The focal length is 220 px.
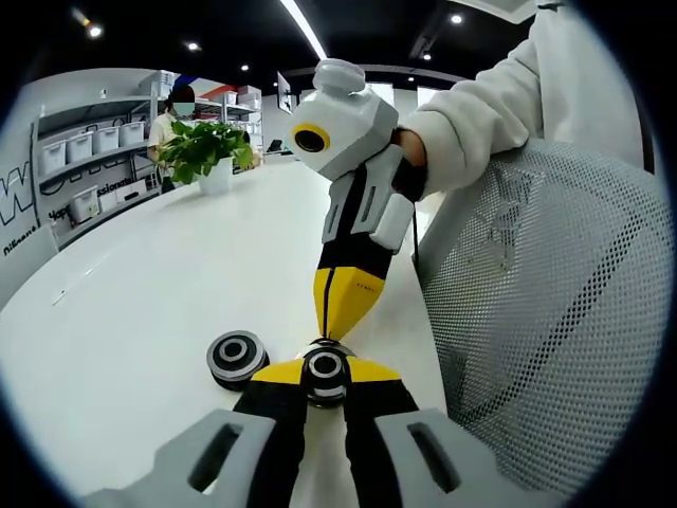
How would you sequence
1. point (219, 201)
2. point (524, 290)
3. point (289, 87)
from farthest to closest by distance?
point (289, 87) > point (219, 201) > point (524, 290)

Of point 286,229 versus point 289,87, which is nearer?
point 286,229

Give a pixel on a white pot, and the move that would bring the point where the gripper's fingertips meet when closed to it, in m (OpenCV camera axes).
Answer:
(214,178), offset (-0.437, -0.348, 0.571)

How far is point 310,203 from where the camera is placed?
20.02 inches

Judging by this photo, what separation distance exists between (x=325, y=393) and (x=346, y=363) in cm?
2.4

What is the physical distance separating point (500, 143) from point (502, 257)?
122mm

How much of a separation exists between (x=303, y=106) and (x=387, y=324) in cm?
17.9

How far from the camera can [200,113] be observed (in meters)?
2.57

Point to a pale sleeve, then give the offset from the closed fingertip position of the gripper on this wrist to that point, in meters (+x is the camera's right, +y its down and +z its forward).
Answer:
(475, 106), offset (0.138, -0.211, 0.035)

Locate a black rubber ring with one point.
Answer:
(234, 381)

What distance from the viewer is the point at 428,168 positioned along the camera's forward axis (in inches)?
6.70

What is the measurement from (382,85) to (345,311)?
596.9cm

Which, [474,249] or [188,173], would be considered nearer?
[474,249]

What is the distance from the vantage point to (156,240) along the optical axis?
14.13 inches

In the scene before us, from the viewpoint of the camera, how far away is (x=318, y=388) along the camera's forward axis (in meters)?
0.11

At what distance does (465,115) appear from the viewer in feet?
0.51

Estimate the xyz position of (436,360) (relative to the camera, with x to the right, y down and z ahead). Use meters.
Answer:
(0.076, 0.075, 0.141)

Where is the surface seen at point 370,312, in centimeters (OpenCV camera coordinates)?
(3.2, 4.8, 19.2)

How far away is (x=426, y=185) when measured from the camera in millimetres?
182

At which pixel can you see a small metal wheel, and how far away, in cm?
(326, 363), 12.9 cm

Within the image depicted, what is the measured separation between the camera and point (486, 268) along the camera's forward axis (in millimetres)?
180

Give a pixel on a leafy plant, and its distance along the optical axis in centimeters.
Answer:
(207, 148), 60.8 centimeters
